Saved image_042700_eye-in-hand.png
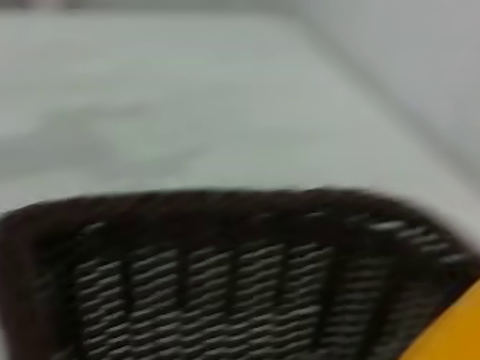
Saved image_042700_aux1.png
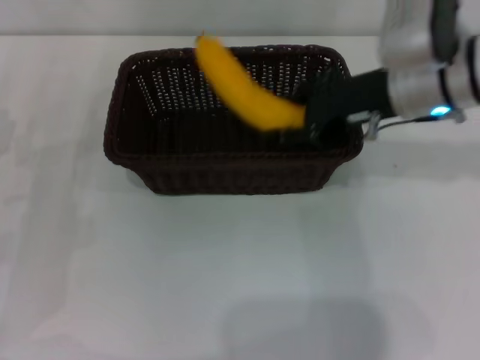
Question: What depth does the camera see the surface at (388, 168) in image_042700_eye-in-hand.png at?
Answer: 0.869m or so.

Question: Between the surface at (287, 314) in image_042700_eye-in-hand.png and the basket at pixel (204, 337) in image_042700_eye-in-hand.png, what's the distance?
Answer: Somewhere around 0.053m.

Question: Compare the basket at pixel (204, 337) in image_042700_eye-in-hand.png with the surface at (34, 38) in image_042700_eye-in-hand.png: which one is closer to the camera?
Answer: That's the basket at pixel (204, 337) in image_042700_eye-in-hand.png.

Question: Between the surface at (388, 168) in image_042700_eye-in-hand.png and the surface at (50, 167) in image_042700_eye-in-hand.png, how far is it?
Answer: 0.328m or so.

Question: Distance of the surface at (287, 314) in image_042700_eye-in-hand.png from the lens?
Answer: About 0.541m from the camera.

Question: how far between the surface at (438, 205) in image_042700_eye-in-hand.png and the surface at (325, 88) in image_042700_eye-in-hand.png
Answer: Around 0.230m.

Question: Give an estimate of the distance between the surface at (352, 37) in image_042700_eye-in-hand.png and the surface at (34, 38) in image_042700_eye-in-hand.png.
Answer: That's roughly 0.360m.

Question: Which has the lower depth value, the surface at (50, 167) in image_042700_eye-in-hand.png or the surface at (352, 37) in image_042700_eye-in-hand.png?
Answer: The surface at (50, 167) in image_042700_eye-in-hand.png is in front.

